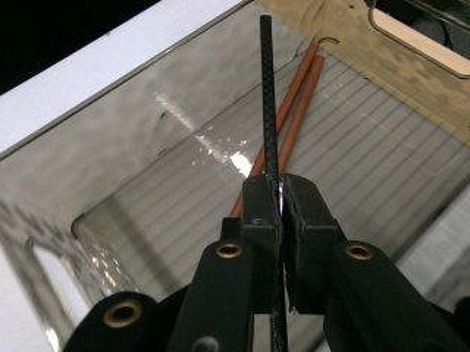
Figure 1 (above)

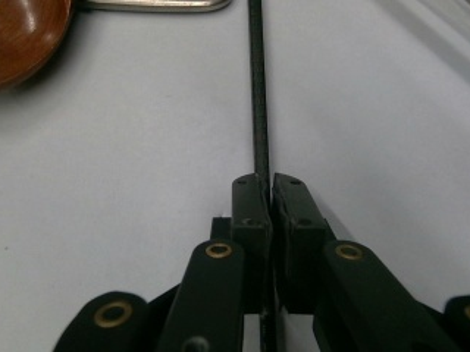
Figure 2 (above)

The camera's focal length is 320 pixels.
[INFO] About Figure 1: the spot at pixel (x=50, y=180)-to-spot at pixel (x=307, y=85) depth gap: 60 mm.
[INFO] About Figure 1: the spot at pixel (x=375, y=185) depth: 208 mm.
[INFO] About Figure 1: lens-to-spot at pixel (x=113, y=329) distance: 52 mm.
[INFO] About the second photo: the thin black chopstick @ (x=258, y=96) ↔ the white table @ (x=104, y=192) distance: 68 mm.
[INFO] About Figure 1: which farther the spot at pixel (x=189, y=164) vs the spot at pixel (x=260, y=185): The spot at pixel (x=189, y=164).
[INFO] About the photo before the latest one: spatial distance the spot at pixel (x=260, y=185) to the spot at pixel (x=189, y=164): 143 mm.
